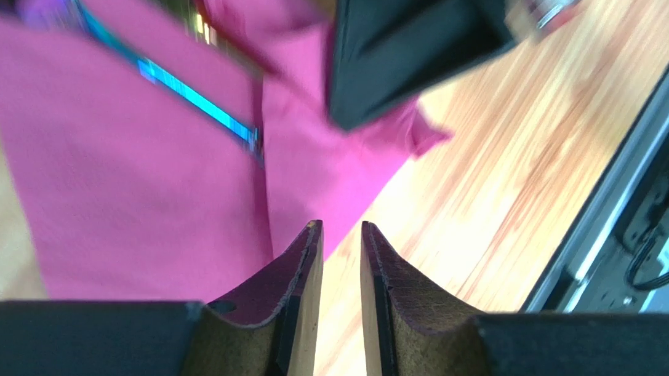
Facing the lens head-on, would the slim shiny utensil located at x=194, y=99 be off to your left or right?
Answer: Right
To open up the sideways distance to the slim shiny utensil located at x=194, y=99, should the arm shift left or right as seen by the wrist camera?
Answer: Right
